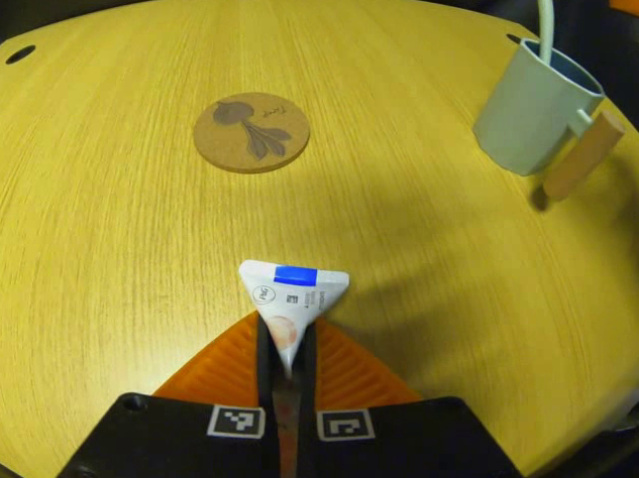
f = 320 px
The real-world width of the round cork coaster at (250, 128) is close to 0.08 meters.
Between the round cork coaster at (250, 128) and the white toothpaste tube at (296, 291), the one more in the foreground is the white toothpaste tube.
